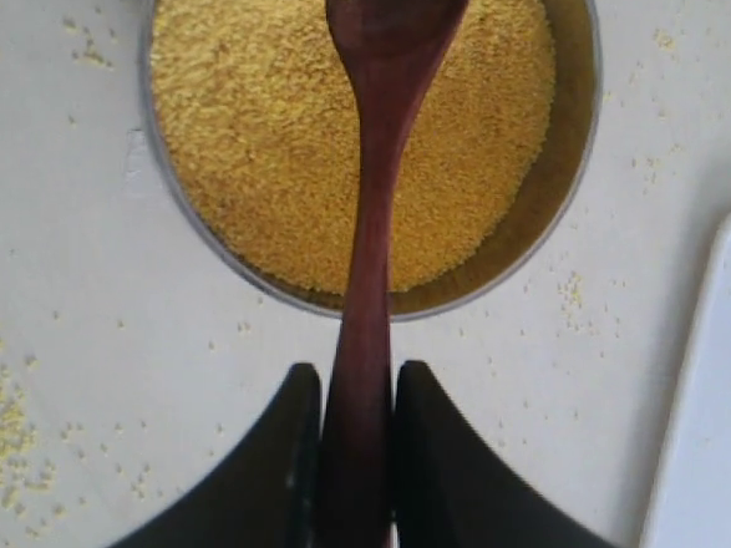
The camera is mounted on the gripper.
What is the distance between the camera and the golden-tinted inner wall located at (562,171) in millimeters? Answer in a sentence.
Seen from the camera, the golden-tinted inner wall located at (562,171) lies at a depth of 200 millimetres.
Nearer to camera: the wooden spoon located at (384,160), or the millet located at (253,133)? Answer in a sentence.
Between the wooden spoon located at (384,160) and the millet located at (253,133), the one closer to the camera is the wooden spoon.
Please report the distance between the lens and the surface at (410,245). (Unit: millimeters) Answer in a sentence.
Seen from the camera, the surface at (410,245) lies at a depth of 196 millimetres.
What's the spatial distance between the wooden spoon located at (384,160) and the surface at (476,100) in millimeters? Answer in a sentence.
The wooden spoon located at (384,160) and the surface at (476,100) are 97 millimetres apart.
Any idea how far the golden-tinted inner wall located at (562,171) is from the surface at (65,30) in millimeters? Answer in a sentence.
The golden-tinted inner wall located at (562,171) and the surface at (65,30) sit about 164 millimetres from each other.
the depth at the surface at (476,100) in millimeters? Answer in a sentence.
From the viewpoint of this photo, the surface at (476,100) is 200 millimetres away.
